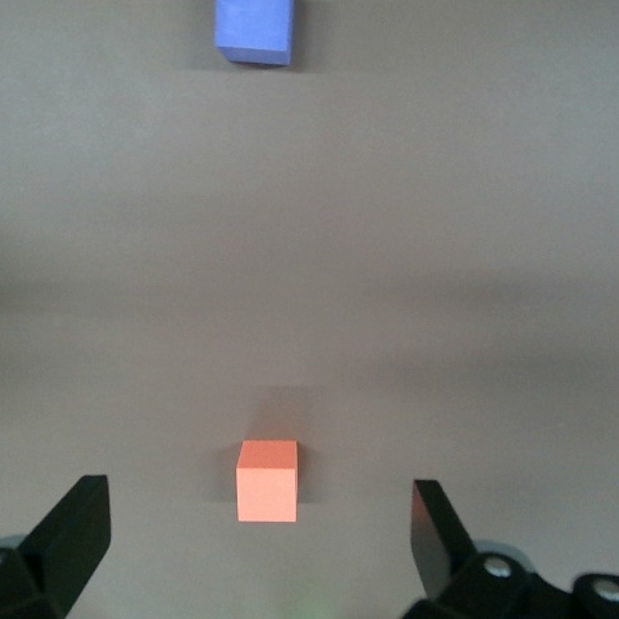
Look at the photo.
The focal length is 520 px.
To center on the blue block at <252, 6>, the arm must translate left.
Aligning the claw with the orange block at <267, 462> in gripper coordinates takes 1.9 cm to the left and 15.2 cm down.
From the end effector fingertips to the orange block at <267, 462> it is 39.2 cm.
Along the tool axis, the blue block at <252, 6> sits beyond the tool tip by 28.8 cm.
